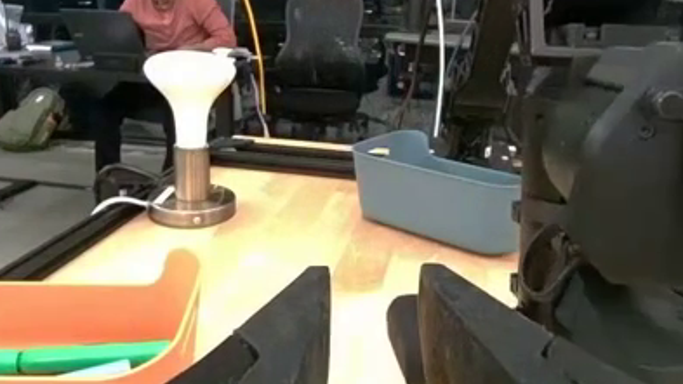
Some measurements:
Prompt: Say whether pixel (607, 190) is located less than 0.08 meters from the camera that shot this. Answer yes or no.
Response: No

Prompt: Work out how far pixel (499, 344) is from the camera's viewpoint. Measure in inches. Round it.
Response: 3 inches

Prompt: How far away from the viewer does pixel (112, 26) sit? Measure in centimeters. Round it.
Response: 236 centimeters

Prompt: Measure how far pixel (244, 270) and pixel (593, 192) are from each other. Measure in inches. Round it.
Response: 15 inches

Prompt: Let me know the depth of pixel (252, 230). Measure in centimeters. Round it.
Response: 61 centimeters

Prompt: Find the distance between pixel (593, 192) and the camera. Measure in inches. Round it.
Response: 7 inches

